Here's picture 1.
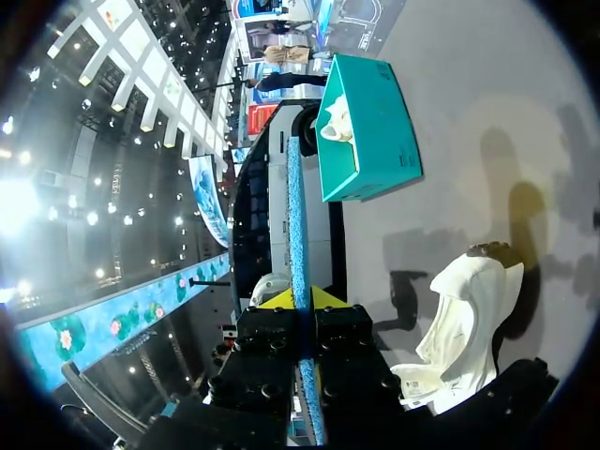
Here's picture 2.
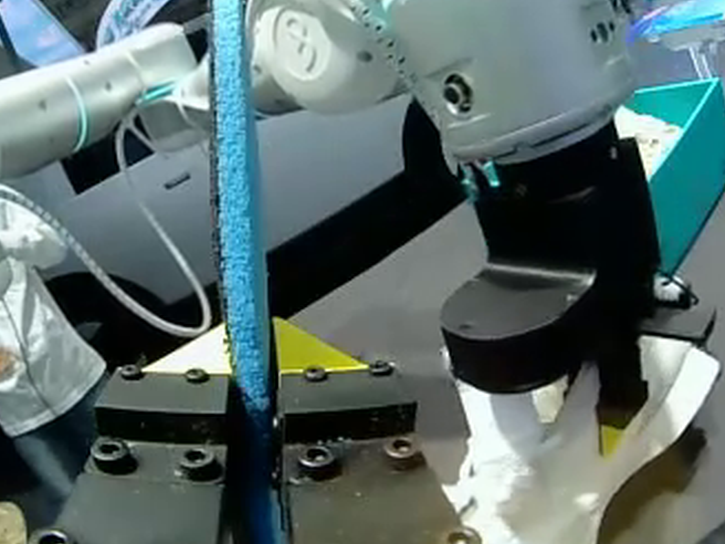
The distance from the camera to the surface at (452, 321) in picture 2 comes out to 20 cm.
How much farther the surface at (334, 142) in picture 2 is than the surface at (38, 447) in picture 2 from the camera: 162 cm.
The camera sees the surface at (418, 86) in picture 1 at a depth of 28 cm.
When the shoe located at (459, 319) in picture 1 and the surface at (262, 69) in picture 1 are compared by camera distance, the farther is the surface at (262, 69) in picture 1.
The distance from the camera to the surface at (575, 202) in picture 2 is 17 cm.
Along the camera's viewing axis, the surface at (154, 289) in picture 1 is 438 cm out.
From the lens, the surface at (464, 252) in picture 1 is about 23 cm away.
